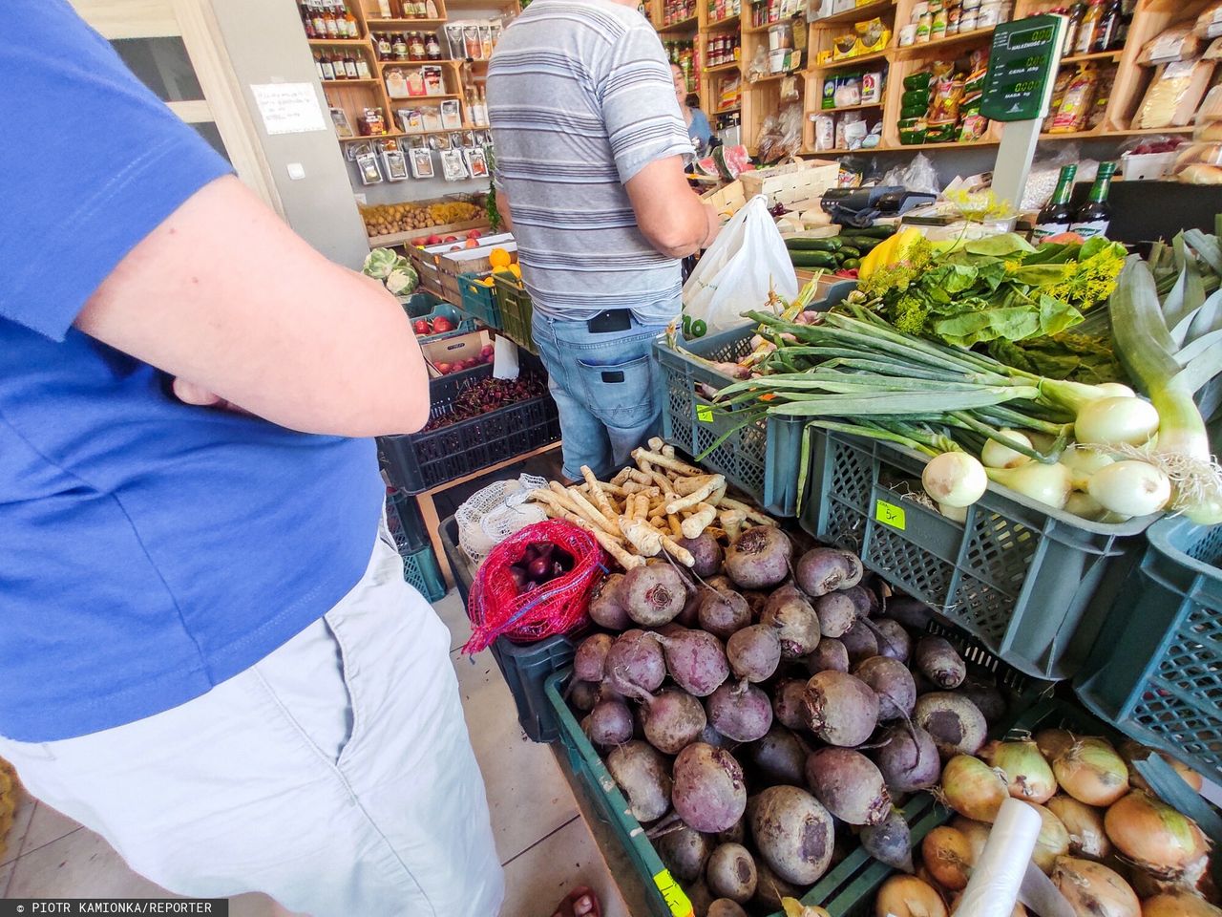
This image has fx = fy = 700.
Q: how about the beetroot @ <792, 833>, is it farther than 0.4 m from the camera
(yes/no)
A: yes
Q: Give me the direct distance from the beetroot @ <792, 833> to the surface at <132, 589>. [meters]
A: It's about 0.641 m.
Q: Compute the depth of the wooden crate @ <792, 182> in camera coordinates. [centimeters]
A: Depth: 215.8 cm.
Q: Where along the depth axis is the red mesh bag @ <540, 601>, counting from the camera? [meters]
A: The depth is 0.902 m.
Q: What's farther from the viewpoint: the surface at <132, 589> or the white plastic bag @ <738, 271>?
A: It's the white plastic bag @ <738, 271>.
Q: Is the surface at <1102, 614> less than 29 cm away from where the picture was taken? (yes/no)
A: no
